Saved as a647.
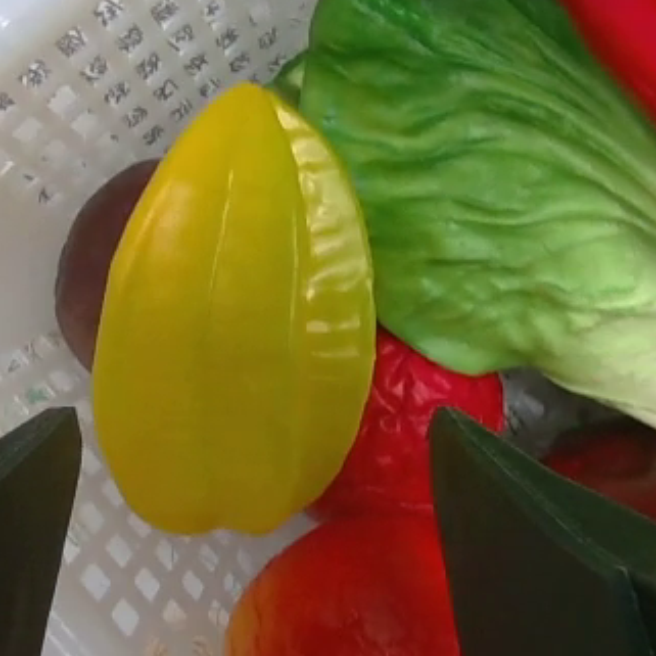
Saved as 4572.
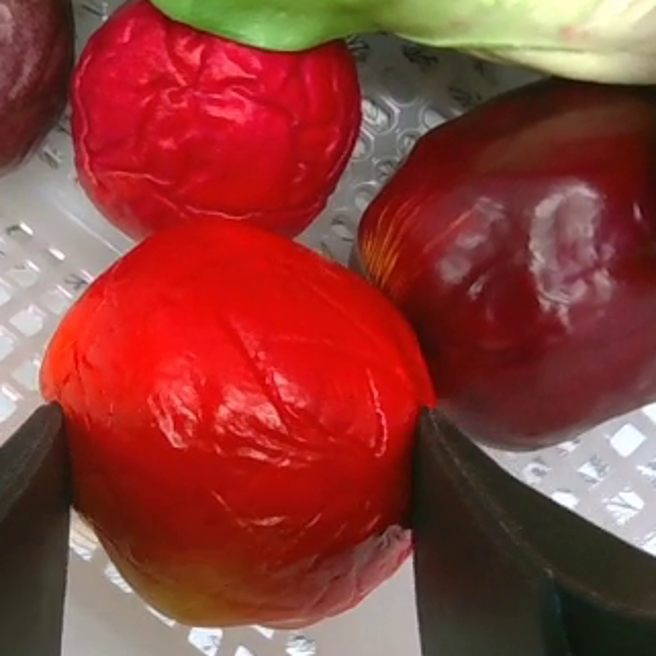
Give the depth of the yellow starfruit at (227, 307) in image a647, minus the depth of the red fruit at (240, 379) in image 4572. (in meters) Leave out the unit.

0.038

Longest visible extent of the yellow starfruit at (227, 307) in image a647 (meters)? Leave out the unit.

0.094

